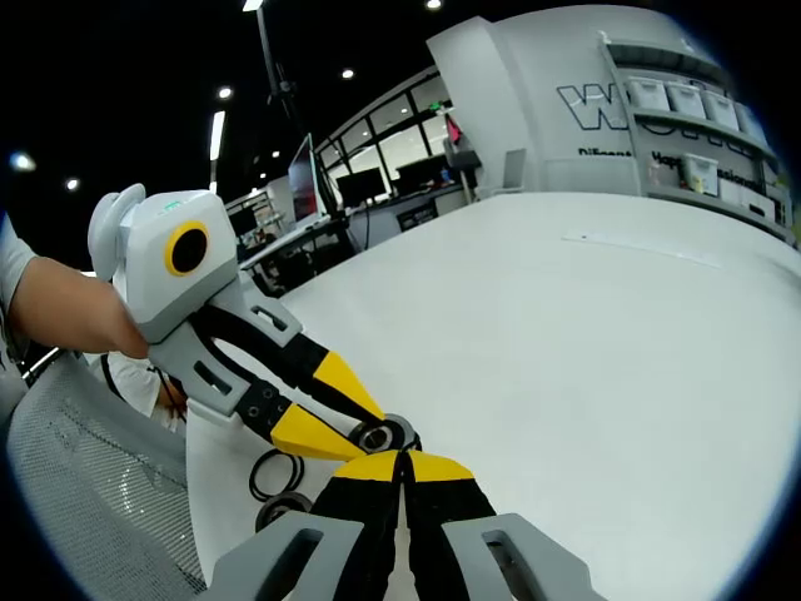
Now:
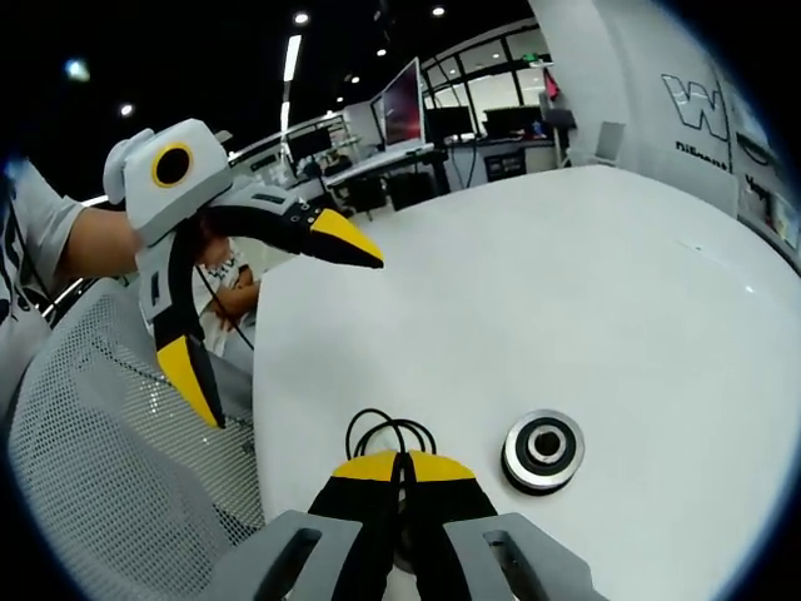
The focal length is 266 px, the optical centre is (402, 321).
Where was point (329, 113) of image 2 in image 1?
[254, 190]
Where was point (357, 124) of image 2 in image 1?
[279, 200]
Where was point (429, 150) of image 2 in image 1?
[327, 222]
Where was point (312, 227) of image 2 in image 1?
moved
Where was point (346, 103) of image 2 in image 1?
[268, 179]
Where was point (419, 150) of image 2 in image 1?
[317, 224]
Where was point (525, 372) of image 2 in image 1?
[376, 393]
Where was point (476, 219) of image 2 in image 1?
[363, 278]
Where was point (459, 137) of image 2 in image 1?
[373, 199]
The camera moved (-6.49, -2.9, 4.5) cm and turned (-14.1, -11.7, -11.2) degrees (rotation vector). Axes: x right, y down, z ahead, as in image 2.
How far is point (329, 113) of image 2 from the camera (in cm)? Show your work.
Same point in image 1: (254, 190)
Lens distortion: too large to triangulate
Estimated depth ≈ 340.6 cm
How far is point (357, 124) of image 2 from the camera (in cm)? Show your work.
Same point in image 1: (279, 200)
Lens distortion: too large to triangulate
Estimated depth ≈ 351.2 cm
